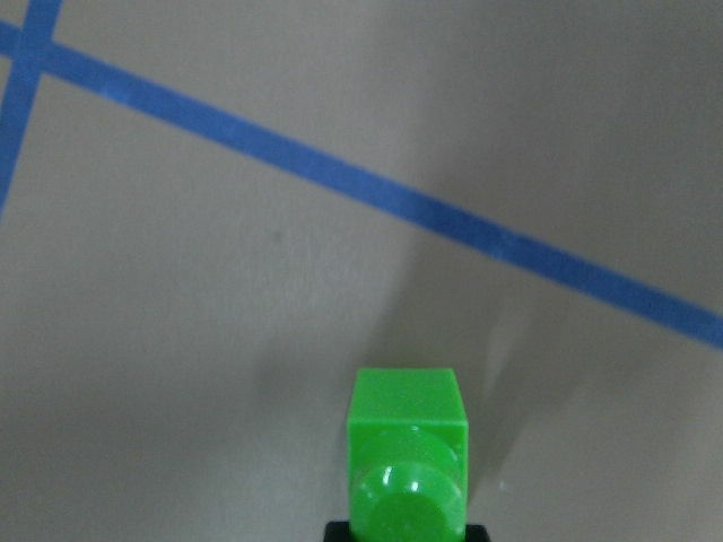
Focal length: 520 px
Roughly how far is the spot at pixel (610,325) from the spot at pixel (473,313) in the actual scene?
45 millimeters
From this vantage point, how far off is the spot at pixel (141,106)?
170 millimeters
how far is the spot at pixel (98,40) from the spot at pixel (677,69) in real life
183 millimeters
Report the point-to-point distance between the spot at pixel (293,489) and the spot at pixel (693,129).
179 millimeters
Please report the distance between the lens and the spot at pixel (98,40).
168 millimeters
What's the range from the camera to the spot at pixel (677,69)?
162 millimeters
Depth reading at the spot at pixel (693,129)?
164 millimeters
